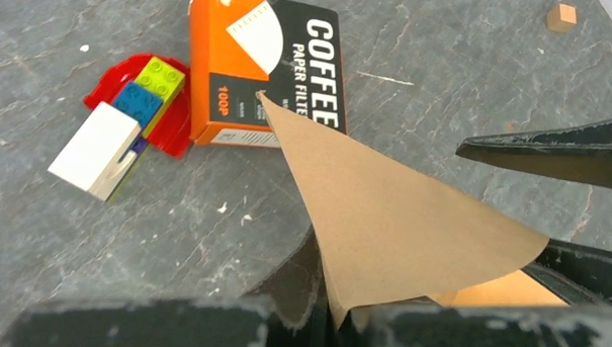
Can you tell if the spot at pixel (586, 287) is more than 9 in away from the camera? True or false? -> false
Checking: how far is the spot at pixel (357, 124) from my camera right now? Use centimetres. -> approx. 47.5 cm
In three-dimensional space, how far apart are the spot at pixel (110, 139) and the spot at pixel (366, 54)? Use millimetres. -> approx. 286 mm
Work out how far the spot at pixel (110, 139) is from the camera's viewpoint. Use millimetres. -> approx. 348 mm
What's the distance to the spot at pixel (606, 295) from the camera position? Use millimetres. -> approx. 104 mm
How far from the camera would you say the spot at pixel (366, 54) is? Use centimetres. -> approx. 49.5 cm
